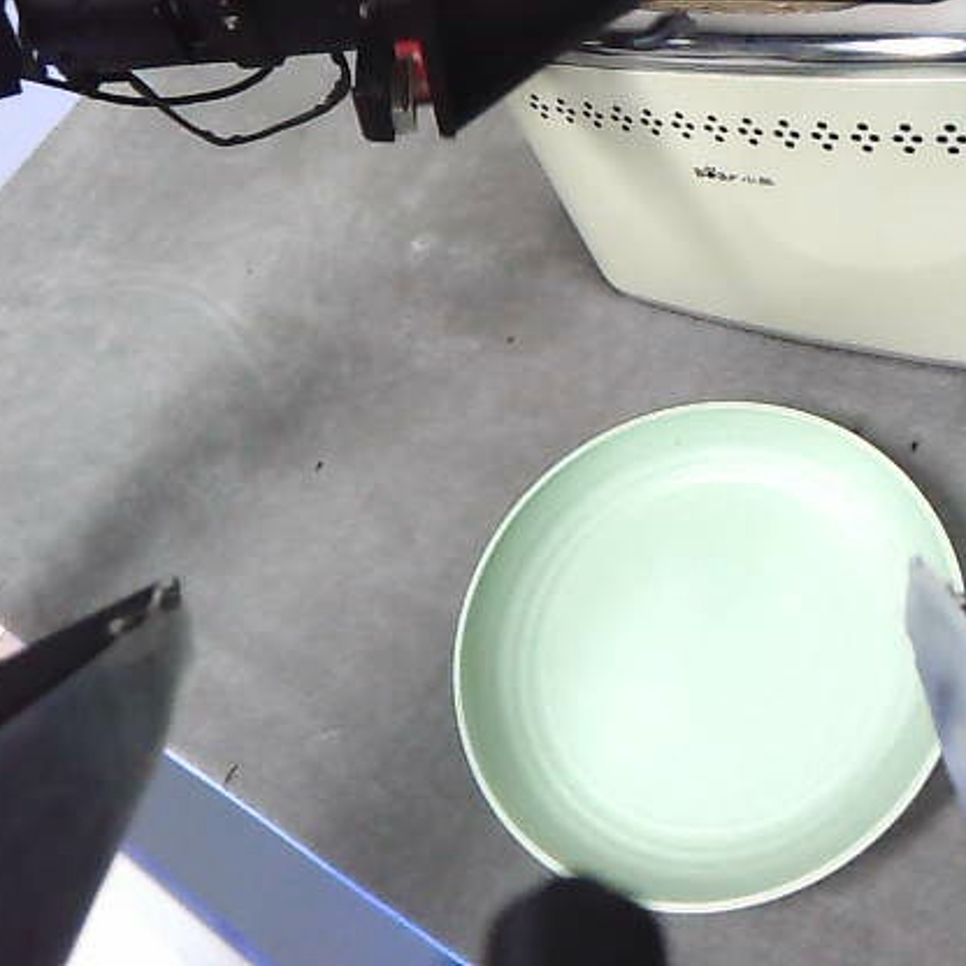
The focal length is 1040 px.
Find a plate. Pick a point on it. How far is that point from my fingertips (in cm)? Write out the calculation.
Where the fingertips would meet: at (558, 607), depth ≈ 13.4 cm
Plate: at (704, 642), depth ≈ 42.1 cm
Forward = object depth - fingertip depth = 42.1 - 13.4 = 28.7 cm
Right of the fingertips ≈ 5.8 cm
Down from the fingertips ≈ 6.9 cm
Straight-line distance = √(forward² + right² + down²) = √(28.7² + 5.8² + 6.9²) = 30.1 cm
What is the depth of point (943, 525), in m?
0.412
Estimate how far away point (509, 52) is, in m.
0.328
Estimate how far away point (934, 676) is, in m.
0.127
